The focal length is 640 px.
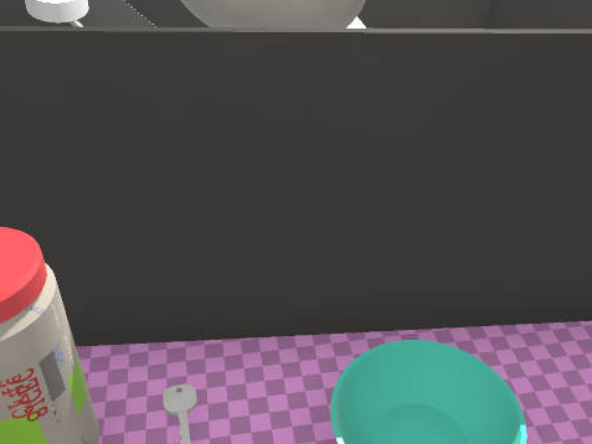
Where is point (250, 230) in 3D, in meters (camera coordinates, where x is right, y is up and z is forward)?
(-0.028, -0.005, 0.390)

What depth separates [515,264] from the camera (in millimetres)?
424

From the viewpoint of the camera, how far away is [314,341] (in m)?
0.446

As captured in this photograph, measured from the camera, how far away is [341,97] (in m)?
0.340

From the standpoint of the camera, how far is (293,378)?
0.421m

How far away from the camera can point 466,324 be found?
0.456 metres

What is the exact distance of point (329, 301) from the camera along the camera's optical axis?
0.433 m

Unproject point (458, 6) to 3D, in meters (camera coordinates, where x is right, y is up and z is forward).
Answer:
(0.185, 0.244, 0.715)

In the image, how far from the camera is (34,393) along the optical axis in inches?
12.16

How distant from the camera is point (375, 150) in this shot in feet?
1.186

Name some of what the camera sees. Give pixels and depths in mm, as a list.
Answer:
- key (181, 409): 397 mm
- jar (0, 357): 287 mm
